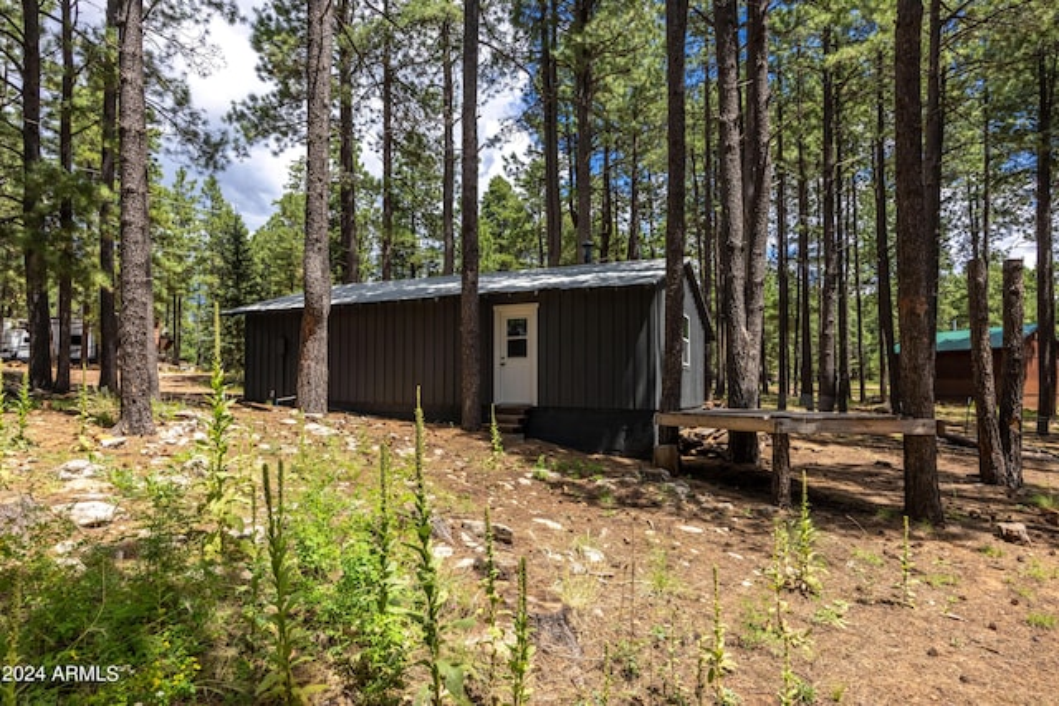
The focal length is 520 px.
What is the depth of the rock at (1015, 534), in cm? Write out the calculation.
Endpoints: (995, 533), (1028, 534)
Real size ≈ 36.4 cm
Size in pixels = √((1028 − 995)² + (534 − 533)²) = 33 px
Distance from the camera = focal length × real size / size in pixels = 520 × 36.4 / 33 = 573.6 cm
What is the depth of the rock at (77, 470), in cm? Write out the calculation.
Endpoints: (58, 473), (103, 467)
Real size ≈ 40.0 cm
Size in pixels = √((103 − 58)² + (473 − 467)²) = 45 px
Distance from the camera = focal length × real size / size in pixels = 520 × 40.0 / 45 = 462.2 cm
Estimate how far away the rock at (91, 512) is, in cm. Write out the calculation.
Endpoints: (66, 515), (116, 510)
Real size ≈ 35.6 cm
Size in pixels = √((116 − 66)² + (515 − 510)²) = 50 px
Distance from the camera = focal length × real size / size in pixels = 520 × 35.6 / 50 = 370.2 cm
